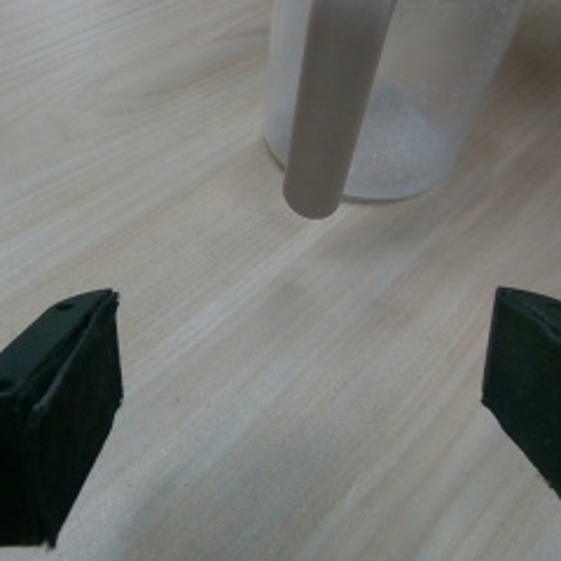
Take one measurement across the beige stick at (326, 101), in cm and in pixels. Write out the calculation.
True size ≈ 1.7 cm
Opposite edges: (298, 94), (363, 112)
Size in the image = √((363 - 298)² + (112 - 94)²) = 67 px
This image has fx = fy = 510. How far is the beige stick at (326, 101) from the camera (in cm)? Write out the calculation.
Distance from the camera = focal length × true size / size in the image = 510 × 1.7 / 67 = 12.9 cm
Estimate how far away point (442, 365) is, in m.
0.152
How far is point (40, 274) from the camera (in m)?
0.161
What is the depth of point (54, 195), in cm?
18.3
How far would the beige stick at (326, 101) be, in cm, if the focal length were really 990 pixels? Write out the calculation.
Distance from the camera = focal length × true size / size in the image = 990 × 1.7 / 67 = 25.1 cm
